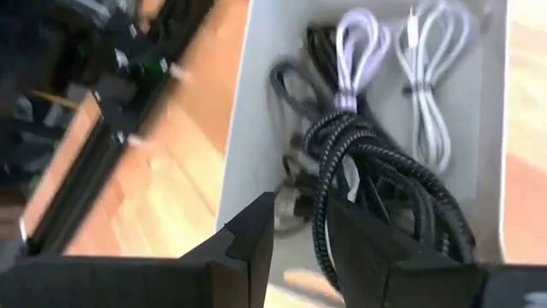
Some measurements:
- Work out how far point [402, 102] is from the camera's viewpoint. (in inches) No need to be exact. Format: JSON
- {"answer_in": 7}
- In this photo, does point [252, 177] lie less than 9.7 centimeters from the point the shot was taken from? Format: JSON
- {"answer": false}
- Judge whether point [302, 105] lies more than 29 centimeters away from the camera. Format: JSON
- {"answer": false}
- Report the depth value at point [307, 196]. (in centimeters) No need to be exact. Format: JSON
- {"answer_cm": 19}
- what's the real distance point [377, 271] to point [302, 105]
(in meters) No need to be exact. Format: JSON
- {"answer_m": 0.14}
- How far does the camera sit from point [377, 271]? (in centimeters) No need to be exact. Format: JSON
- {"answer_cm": 7}
